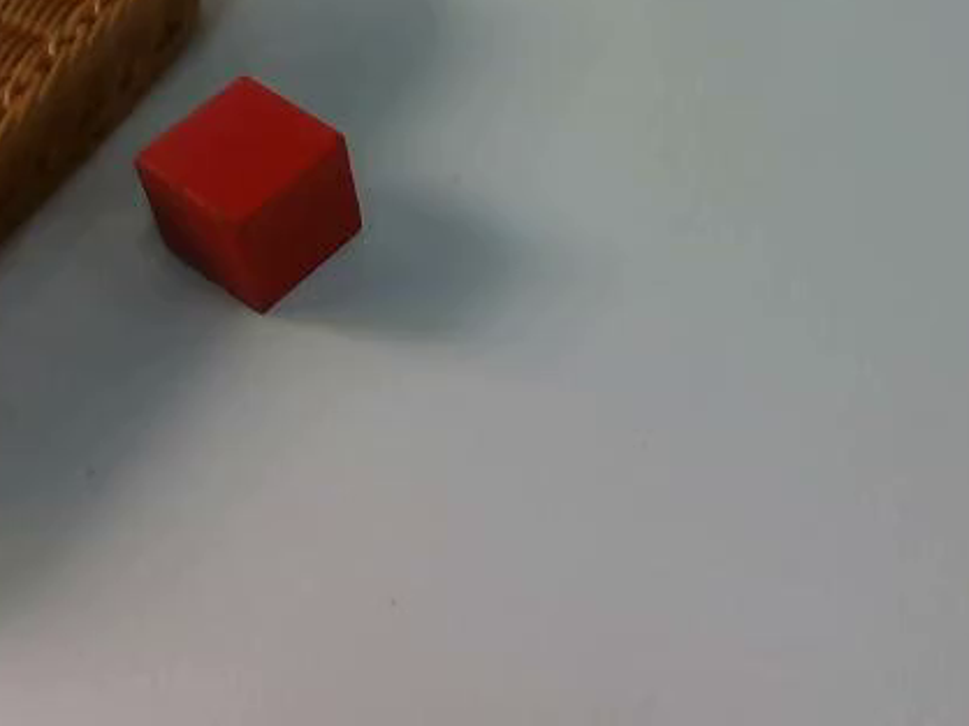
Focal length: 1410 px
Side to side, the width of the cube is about 7.1 cm.
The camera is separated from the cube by 45.6 cm.
